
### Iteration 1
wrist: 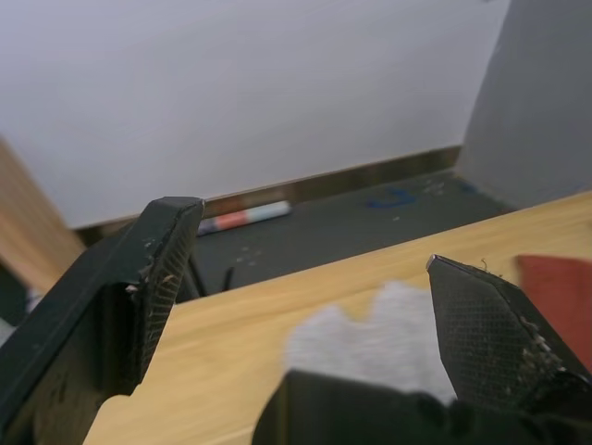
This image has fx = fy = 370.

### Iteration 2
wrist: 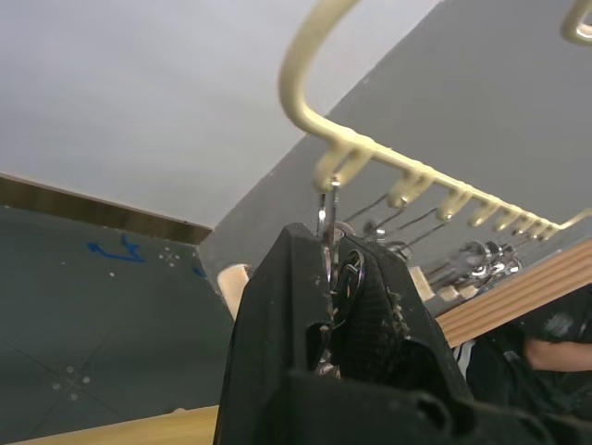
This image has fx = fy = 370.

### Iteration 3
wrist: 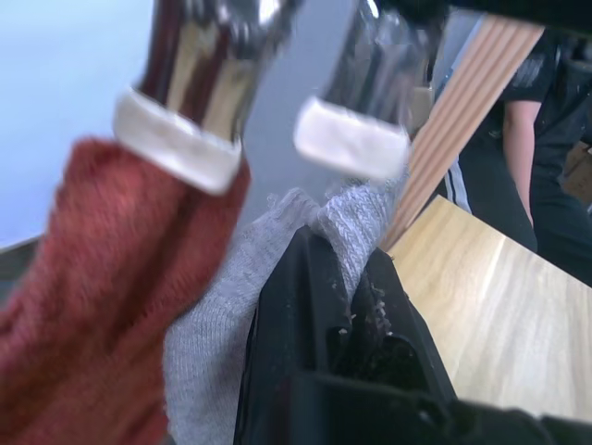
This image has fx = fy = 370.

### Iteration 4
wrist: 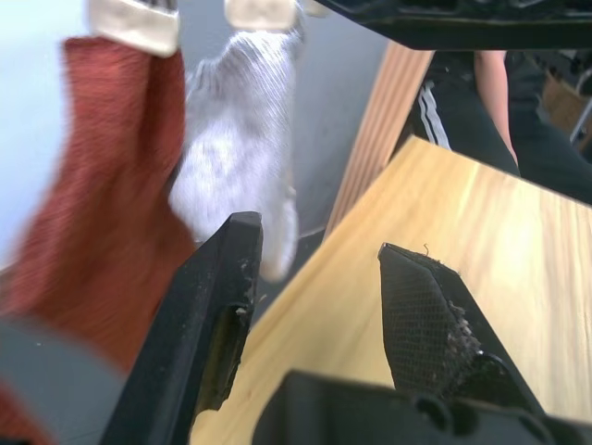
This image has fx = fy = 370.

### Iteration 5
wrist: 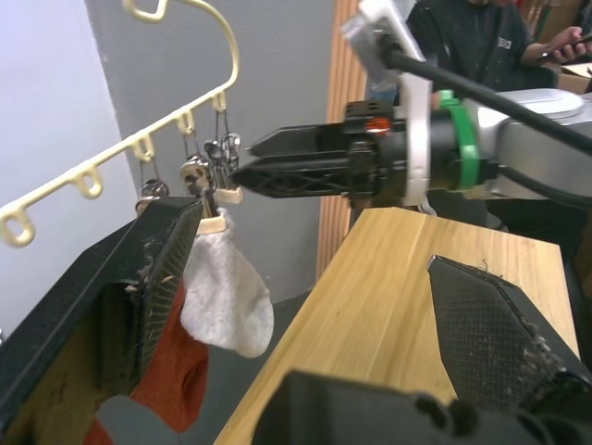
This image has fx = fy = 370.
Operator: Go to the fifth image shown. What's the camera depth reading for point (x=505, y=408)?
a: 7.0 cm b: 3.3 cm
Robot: a
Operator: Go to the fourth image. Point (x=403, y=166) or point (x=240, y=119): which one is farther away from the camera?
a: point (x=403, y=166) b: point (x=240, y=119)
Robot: a
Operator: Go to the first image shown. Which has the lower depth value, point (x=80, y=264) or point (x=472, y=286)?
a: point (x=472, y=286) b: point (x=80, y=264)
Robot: b
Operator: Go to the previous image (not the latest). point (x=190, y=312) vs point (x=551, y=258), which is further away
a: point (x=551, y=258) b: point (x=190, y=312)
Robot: a
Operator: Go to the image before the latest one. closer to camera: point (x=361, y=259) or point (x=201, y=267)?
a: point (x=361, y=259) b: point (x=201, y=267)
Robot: b
